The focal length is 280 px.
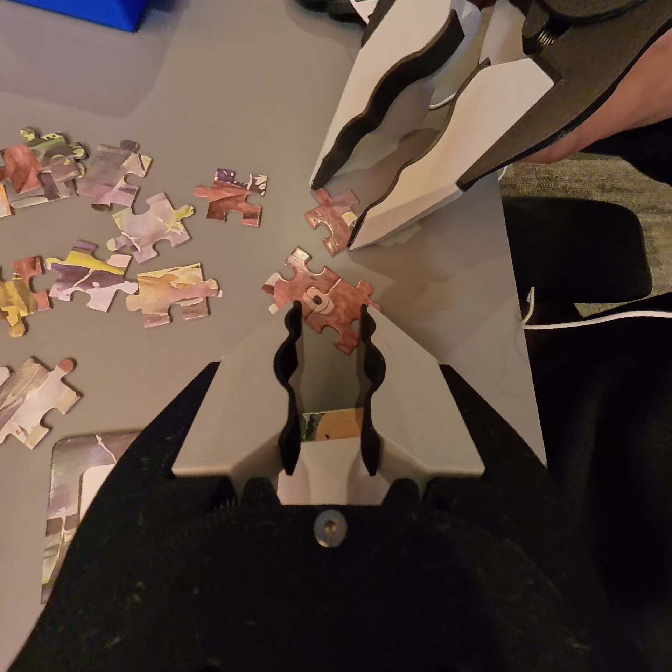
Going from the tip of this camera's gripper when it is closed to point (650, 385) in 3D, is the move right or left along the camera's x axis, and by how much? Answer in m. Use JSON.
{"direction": "right", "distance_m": 0.167}

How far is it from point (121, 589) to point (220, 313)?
0.13 meters

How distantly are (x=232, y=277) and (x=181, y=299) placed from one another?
0.03 meters

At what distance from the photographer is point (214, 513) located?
5.2cm

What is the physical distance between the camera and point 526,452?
68 millimetres

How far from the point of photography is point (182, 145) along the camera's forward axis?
172 mm

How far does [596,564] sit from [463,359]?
0.11 meters

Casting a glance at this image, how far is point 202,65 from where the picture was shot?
18.3 centimetres

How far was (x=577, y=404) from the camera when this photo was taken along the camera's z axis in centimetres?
16.6

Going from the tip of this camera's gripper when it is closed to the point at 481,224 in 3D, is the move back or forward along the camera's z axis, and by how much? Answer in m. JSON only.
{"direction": "forward", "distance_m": 0.027}

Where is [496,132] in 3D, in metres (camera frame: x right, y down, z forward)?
(0.062, -0.079, 0.109)

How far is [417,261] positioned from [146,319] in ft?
0.52

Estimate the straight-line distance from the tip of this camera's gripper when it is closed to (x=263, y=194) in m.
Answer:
0.09

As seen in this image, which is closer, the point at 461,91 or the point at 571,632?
the point at 571,632

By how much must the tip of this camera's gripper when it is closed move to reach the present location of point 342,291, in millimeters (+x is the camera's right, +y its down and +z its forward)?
(4, -12, 12)

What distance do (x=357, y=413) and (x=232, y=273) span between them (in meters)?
0.10

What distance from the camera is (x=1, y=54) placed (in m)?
0.17

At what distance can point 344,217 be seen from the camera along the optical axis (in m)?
0.17

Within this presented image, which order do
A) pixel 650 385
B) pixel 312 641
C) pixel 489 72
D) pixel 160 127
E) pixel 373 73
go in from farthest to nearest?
pixel 160 127
pixel 650 385
pixel 373 73
pixel 489 72
pixel 312 641

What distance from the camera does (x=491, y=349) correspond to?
16.6cm

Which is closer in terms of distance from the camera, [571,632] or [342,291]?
[571,632]

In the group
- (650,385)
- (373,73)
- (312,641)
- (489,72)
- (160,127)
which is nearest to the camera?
(312,641)

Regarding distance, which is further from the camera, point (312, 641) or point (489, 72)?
point (489, 72)

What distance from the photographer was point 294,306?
0.13 meters

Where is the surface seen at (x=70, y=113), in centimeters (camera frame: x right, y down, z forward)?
(-16.0, -13.4, 17.0)

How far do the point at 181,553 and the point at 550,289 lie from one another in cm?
29.1

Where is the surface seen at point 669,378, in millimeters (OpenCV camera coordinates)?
(173, 22, 146)
